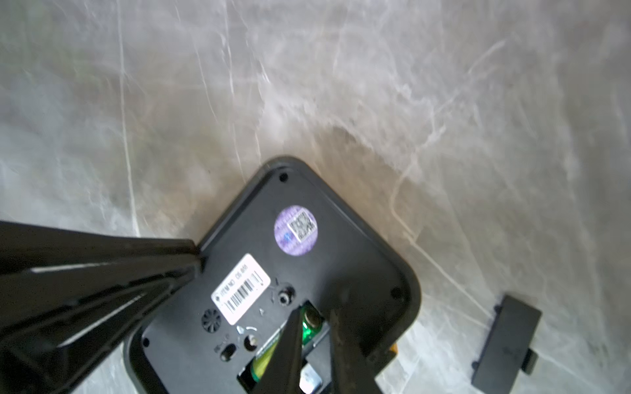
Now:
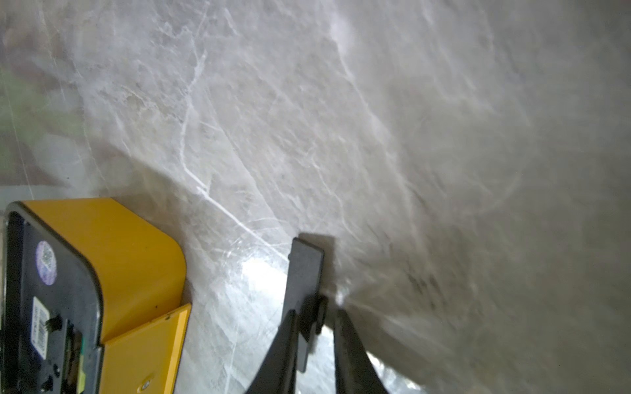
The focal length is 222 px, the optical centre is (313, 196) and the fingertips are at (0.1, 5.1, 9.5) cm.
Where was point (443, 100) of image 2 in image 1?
out of view
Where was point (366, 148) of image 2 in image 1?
[574, 248]
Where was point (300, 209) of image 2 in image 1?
[508, 276]
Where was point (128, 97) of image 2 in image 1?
[336, 127]
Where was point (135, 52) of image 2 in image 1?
[358, 93]
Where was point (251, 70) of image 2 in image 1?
[488, 160]
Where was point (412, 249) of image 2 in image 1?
[594, 324]
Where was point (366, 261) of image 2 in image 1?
[556, 326]
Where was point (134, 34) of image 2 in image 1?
[361, 77]
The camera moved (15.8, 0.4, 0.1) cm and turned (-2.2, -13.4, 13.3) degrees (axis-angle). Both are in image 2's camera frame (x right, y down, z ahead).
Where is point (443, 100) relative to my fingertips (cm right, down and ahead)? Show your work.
In image 1: out of view, so can't triangulate
Estimated depth ≈ 7.8 cm
Right of the camera ≈ 4.6 cm
Down from the camera ≈ -3.1 cm
Offset = (right, down, depth) − fingertips = (4.6, -3.1, 7.8) − (0.1, 5.1, 9.5) = (4.5, -8.2, -1.7) cm
Between the fingers? no
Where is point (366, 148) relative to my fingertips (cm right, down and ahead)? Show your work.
In image 1: (574, 248)
Lens distortion: small
Without the rotation = (574, 248) rotated by (2.2, 13.4, -13.3) degrees = (755, 164)
Shift in x = 755 − 366 = 389 px
Pixels from centre = 755 − 313 = 442 px
Depth = (focal length × move right − pixels from centre × move ahead) ÷ shift = (222 × 15.8 − 442 × 0.1) ÷ 389 = (3507.6 − 44.2) ÷ 389 = 3463.4 ÷ 389 = 8.9 cm
Right of the camera = (x − centre x) × depth ÷ focal length = (366 − 313) × 8.9 ÷ 222 = 2.1 cm
Down from the camera = (y − centre y) × depth ÷ focal length = (148 − 196) × 8.9 ÷ 222 = -1.9 cm
Offset = (right, down, depth) − fingertips = (2.1, -1.9, 8.9) − (0.1, 5.1, 9.5) = (2.0, -7.0, -0.6) cm
Between the fingers? no
